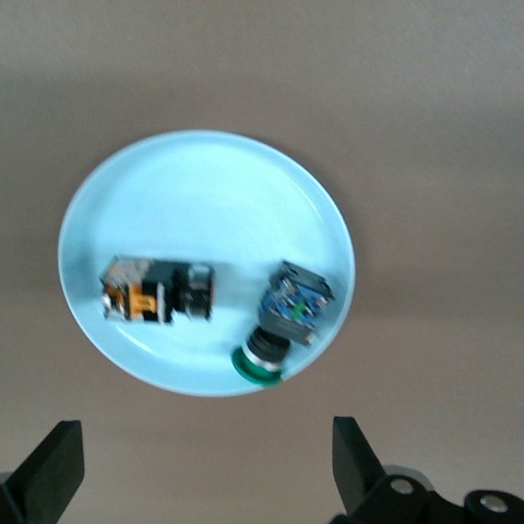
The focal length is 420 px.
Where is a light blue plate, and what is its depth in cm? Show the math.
Pixel: (213, 197)
Endpoints: (59, 263), (354, 263)
Apparent size = 354 − 59 = 295 px
Actual size ≈ 18.3 cm
Distance from the camera = focal length × actual size ÷ apparent size = 420 × 18.3 ÷ 295 = 26.1 cm
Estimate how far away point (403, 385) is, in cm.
32.2
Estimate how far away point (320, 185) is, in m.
0.237
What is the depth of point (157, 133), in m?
0.245
